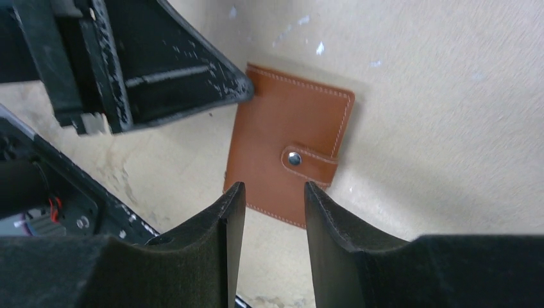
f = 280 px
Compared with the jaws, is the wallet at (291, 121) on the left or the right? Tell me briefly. Pretty sure it's right.
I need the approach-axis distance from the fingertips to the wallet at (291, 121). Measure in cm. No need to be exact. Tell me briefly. 6 cm along the approach axis.
